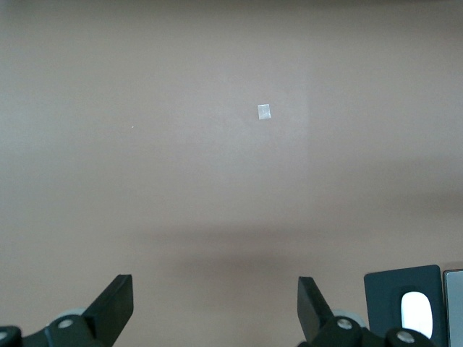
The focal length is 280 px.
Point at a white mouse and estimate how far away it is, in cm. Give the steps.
Position in the image: (415, 307)
Edge pixels: (401, 314), (432, 314)
Size in pixels = 432 - 401 = 31 px
Actual size ≈ 6.1 cm
Depth = focal length × actual size / size in pixels = 280 × 6.1 / 31 = 55.1 cm
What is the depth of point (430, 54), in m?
0.57
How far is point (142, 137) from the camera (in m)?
0.59
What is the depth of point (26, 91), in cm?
59.4
